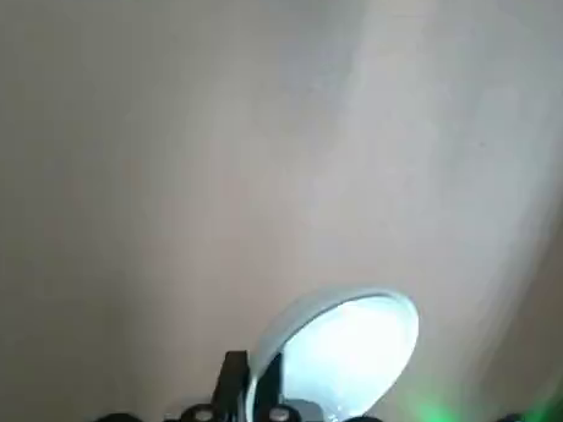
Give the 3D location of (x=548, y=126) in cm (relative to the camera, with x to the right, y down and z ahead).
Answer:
(27.6, -8.7, 49.0)

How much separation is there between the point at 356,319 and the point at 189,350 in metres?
0.26

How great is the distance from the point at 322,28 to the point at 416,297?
30.9 centimetres

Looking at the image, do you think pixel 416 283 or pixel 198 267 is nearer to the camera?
pixel 198 267

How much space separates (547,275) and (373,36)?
0.46 m

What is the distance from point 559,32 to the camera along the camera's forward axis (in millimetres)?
435

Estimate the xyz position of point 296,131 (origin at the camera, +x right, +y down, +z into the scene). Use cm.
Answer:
(1.1, -5.7, 34.6)

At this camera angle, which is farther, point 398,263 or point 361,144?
point 398,263

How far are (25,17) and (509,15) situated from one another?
361 mm

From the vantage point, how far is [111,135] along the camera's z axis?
285mm

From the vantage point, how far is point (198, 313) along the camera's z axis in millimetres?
375

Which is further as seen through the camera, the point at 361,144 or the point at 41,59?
the point at 361,144

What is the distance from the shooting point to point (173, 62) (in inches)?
11.18

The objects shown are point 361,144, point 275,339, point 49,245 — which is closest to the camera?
point 275,339

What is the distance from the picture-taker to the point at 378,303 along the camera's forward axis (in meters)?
0.16

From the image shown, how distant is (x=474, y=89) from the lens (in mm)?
414

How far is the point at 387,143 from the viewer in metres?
0.39

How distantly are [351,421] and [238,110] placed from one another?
24.4cm

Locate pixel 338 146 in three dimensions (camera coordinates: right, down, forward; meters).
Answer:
(0.044, -0.050, 0.370)

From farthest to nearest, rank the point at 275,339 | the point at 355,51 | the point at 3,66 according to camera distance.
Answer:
the point at 355,51, the point at 3,66, the point at 275,339

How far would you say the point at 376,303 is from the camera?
158 millimetres

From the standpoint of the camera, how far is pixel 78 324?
32.8cm

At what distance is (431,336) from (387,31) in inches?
14.40
